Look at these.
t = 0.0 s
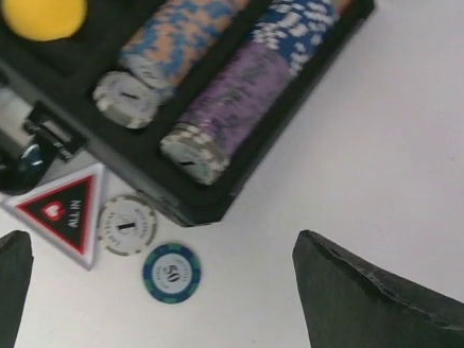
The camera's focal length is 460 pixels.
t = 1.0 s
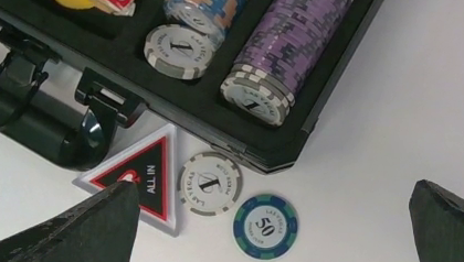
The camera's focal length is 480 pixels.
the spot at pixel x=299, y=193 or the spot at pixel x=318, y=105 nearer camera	spot at pixel x=318, y=105
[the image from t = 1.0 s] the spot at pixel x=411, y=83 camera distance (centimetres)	31.4
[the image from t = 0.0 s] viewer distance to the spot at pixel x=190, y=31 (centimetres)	26.4
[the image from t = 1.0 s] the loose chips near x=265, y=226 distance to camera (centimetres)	29.6
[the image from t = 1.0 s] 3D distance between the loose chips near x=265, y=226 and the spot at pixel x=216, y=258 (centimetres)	3.6
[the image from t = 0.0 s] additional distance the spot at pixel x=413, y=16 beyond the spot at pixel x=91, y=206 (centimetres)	12.0
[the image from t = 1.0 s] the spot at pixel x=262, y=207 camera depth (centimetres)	29.8
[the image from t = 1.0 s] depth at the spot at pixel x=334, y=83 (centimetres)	26.3
